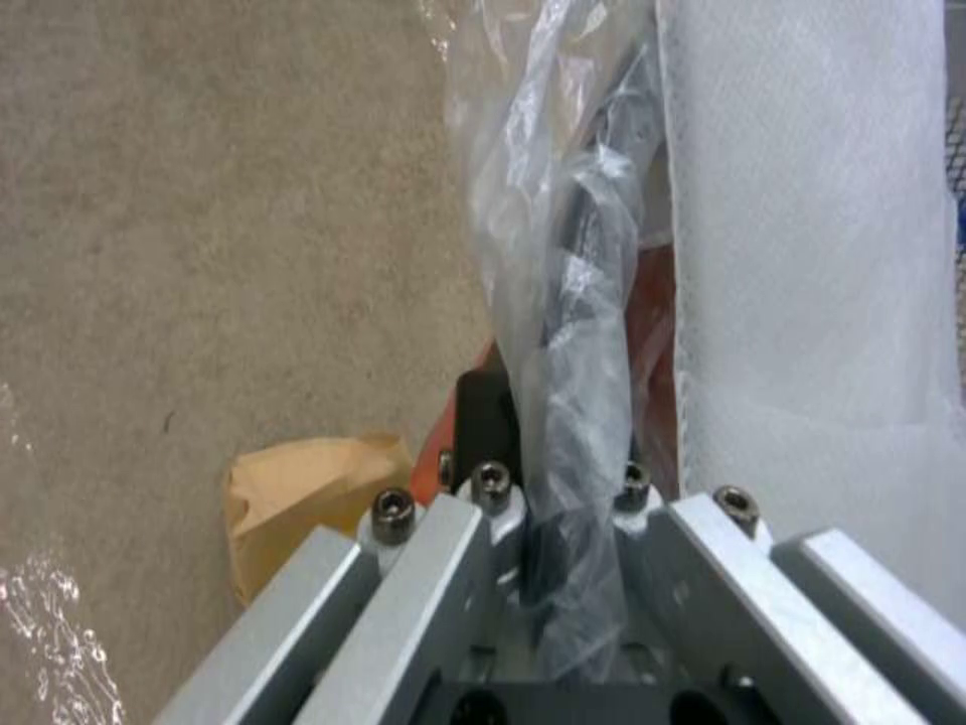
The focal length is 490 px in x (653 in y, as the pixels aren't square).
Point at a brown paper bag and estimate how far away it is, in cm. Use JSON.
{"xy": [287, 489], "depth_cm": 36.9}
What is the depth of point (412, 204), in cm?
56.7
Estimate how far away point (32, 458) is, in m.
0.380
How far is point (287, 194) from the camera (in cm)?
51.9
